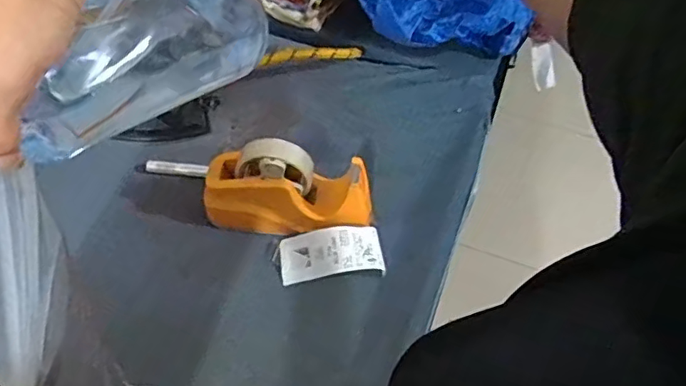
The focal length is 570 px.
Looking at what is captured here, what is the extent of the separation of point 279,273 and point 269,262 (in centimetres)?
2.5

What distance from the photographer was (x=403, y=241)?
688mm

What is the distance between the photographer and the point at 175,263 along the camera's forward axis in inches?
26.82

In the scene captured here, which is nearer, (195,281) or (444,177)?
(195,281)

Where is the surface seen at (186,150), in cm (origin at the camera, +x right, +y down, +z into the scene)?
(-21.8, -5.9, 79.3)

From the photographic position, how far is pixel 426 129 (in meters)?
0.803

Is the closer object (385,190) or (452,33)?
(385,190)

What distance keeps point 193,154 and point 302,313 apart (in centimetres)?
29.3

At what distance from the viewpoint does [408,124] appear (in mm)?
801

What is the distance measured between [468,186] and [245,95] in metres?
0.341

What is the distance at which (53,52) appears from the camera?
20.9 centimetres

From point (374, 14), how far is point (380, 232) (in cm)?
43.7

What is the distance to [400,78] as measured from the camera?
86.6 cm

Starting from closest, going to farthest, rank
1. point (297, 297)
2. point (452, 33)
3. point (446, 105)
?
1. point (297, 297)
2. point (446, 105)
3. point (452, 33)

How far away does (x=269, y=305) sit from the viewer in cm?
65.0

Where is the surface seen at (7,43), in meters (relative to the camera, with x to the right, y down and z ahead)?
(-0.115, -0.051, 0.196)

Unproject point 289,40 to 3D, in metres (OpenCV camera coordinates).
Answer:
(-0.095, -0.272, 1.020)

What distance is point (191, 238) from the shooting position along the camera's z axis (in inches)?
27.58

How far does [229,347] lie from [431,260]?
0.830 feet

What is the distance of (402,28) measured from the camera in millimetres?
943

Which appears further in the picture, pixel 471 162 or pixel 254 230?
pixel 471 162

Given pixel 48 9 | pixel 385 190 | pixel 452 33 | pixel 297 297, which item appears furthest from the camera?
pixel 452 33

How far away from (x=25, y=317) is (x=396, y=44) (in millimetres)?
810
